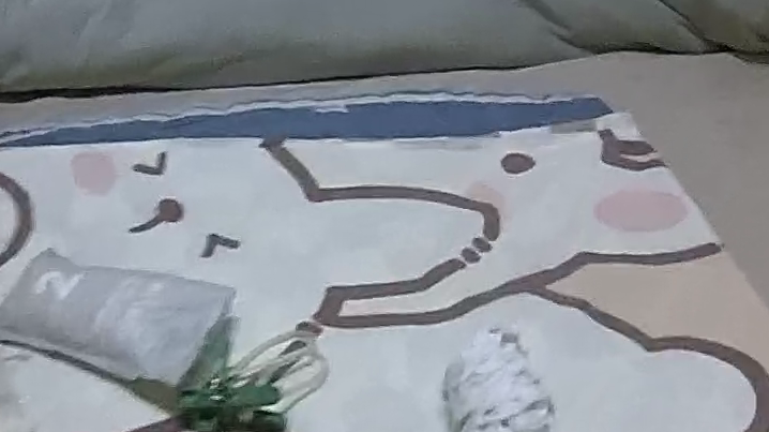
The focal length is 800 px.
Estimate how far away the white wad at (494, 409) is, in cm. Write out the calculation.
True span ≈ 5.0 cm
Endpoints: (447, 422), (550, 395)
Apparent span = √((550 − 447)² + (422 − 395)²) = 106 px
Distance = focal length × true span ÷ apparent span = 800 × 5.0 ÷ 106 = 37.7 cm
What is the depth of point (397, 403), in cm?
40.2
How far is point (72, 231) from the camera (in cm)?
50.7
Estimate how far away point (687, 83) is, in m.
0.71
